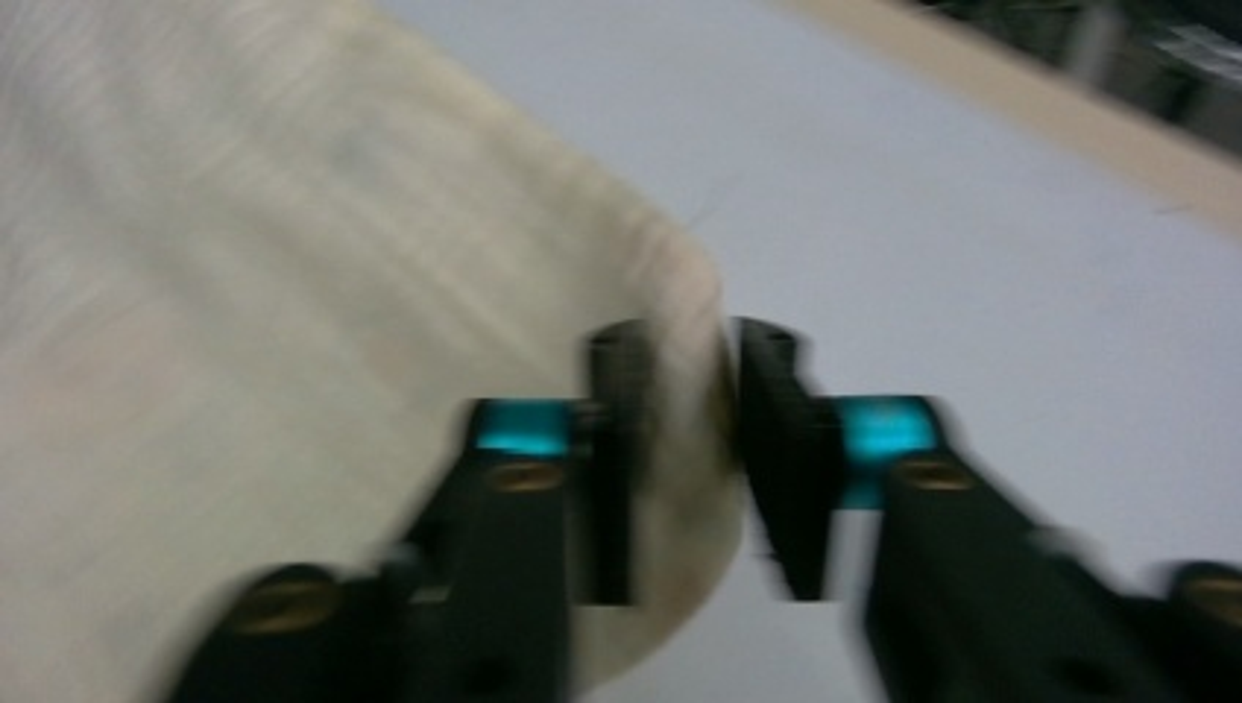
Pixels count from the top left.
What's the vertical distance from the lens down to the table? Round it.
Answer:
17 centimeters.
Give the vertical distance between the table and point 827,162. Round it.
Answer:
0 centimeters.
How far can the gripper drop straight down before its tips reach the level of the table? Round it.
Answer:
7 centimeters.
